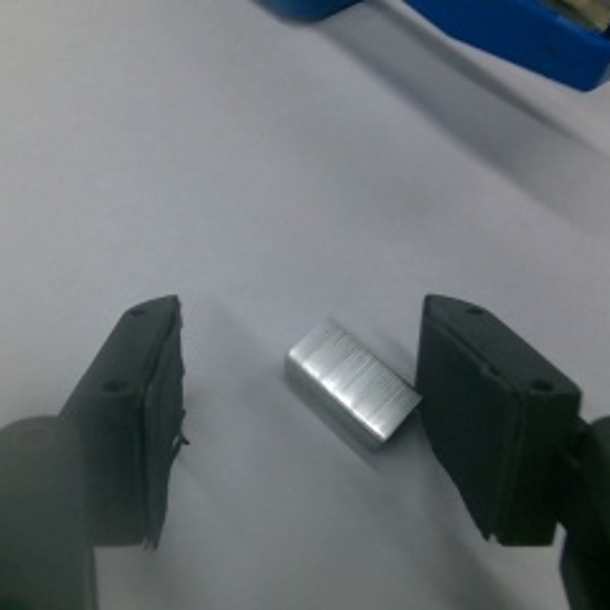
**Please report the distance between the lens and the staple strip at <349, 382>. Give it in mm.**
108mm

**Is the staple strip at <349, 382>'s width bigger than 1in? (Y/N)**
N

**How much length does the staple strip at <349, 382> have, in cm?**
2.5cm

